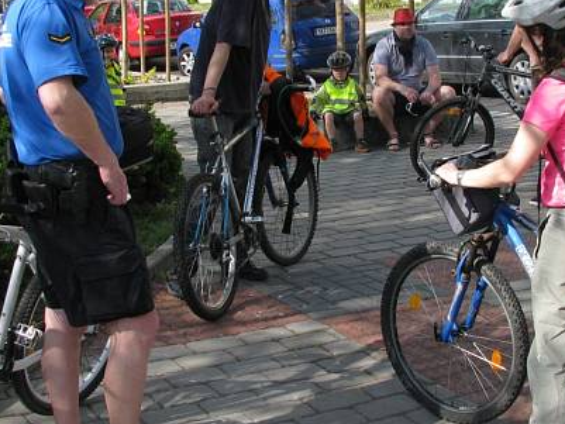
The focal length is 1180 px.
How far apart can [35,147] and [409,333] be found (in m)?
1.85

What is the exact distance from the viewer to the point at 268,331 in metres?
6.14

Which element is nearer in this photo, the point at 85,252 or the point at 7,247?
the point at 85,252

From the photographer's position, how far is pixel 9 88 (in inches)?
160

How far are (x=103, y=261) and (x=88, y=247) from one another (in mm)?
73

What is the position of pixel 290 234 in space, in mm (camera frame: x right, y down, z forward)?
(54, 141, 7376)

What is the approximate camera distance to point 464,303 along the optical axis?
4.83m

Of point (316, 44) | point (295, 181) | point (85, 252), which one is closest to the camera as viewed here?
point (85, 252)

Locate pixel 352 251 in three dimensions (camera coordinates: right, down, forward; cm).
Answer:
(46, 26, 775)

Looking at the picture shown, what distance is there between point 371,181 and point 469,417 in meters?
5.59

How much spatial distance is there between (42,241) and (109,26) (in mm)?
18989

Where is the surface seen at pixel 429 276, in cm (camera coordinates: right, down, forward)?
(62, 27, 493)

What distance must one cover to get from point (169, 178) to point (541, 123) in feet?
16.2

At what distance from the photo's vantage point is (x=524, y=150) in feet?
13.4

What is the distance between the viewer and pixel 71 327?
4.35m

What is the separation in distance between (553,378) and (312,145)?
3.20 meters

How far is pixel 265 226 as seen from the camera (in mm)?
7227

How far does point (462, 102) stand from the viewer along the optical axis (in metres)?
10.7

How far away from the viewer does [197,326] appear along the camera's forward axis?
246 inches

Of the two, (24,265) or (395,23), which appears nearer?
(24,265)

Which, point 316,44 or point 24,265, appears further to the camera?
point 316,44

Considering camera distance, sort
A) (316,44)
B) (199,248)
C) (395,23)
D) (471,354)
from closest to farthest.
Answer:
(471,354) → (199,248) → (395,23) → (316,44)

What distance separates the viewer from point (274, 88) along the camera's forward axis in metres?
6.96
